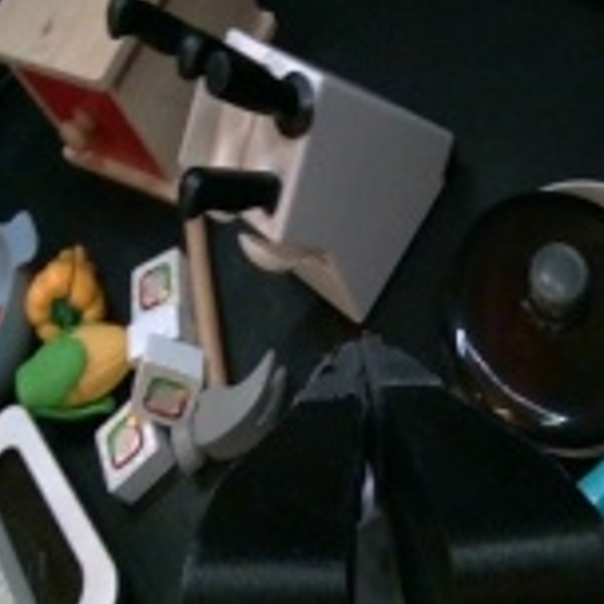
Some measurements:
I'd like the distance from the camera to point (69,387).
45.1 cm
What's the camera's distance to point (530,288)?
30.3 cm
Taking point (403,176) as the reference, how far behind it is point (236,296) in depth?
7.7 cm
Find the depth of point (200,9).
49.7 cm
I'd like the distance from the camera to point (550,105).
41.1 cm
